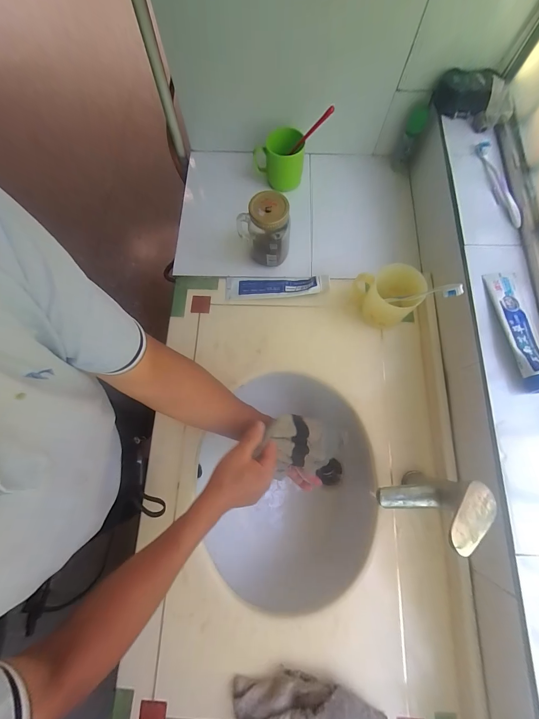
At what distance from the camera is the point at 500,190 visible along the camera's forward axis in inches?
20.05

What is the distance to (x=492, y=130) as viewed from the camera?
0.547m

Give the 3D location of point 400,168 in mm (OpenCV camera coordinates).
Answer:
(316, -460, 701)

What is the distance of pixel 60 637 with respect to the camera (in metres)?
0.289

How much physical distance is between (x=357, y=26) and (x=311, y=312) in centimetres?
49.2

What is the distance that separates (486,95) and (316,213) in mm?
455

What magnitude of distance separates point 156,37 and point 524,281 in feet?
2.574

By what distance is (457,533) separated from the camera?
0.300 metres

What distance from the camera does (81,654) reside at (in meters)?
0.283

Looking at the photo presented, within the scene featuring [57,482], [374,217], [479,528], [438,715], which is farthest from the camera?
[374,217]

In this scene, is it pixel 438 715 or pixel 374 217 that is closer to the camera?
pixel 438 715

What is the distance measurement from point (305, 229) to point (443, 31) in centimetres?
43.1

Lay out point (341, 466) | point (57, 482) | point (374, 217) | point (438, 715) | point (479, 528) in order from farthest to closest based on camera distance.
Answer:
point (374, 217) > point (341, 466) > point (438, 715) > point (479, 528) > point (57, 482)

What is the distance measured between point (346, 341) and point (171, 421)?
40.7cm

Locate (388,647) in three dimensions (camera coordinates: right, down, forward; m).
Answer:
(0.182, 0.441, 0.445)

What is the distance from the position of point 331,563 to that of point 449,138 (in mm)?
846

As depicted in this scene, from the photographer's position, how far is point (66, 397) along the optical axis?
0.279 m

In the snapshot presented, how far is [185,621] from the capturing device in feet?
1.579

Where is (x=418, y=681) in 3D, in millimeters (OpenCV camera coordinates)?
(226, 488, 441)

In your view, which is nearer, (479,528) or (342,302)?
(479,528)

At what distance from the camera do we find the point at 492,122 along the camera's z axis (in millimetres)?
548

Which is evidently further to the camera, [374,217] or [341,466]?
[374,217]

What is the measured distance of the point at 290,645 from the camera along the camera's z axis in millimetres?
462
